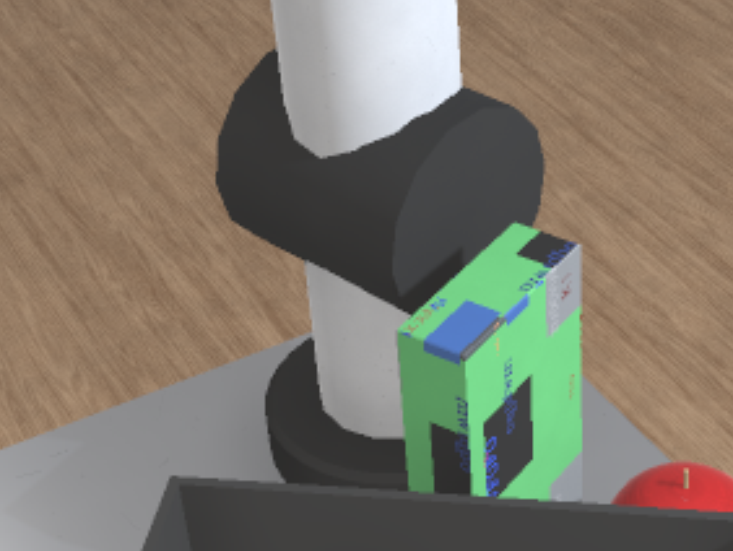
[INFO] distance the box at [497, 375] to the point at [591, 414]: 22 cm
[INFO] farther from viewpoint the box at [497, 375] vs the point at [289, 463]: the point at [289, 463]
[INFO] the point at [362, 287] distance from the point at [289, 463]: 13 cm
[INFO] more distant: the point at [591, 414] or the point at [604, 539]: the point at [591, 414]
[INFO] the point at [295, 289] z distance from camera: 257 cm
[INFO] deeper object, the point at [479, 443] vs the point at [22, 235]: the point at [22, 235]
